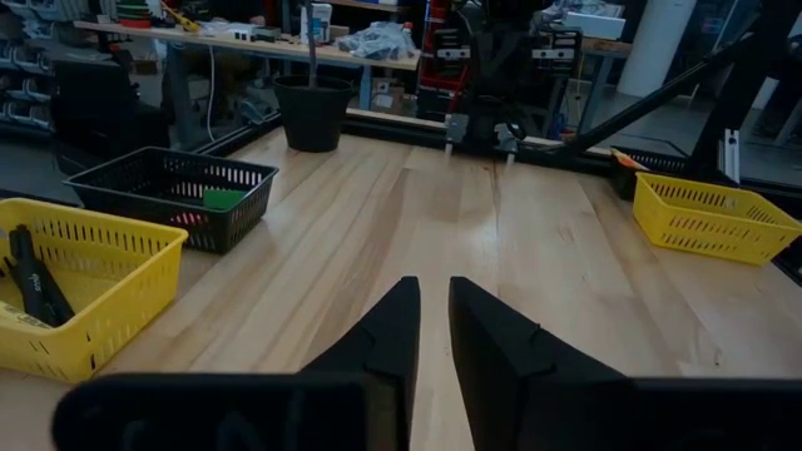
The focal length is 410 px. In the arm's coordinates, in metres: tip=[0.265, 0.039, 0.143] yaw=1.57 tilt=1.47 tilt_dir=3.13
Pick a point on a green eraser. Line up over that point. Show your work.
Green eraser: at (216, 198)
Spot straight below the gripper: below the image
Error right in the image: about -0.200 m
Error up in the image: about 0.313 m
Image right, in the arm's axes = (cos(yaw), sin(yaw)) = (cos(1.57), sin(1.57)) = (0.001, 1.000)
Image up, in the arm's axes = (-sin(yaw), cos(yaw)) = (-1.000, 0.001)
Move = error right * image right + error up * image up = -0.200 * (0.001, 1.000) + 0.313 * (-1.000, 0.001) = (-0.313, -0.200) m
Target = tip + move = (0.265, 0.039) + (-0.313, -0.200) = (-0.048, -0.161) m
Length of the move = sqrt((-0.313)^2 + (-0.200)^2) = 0.371 m
Already lined up (within 0.02 m)? 0.371 >= 0.02, so no
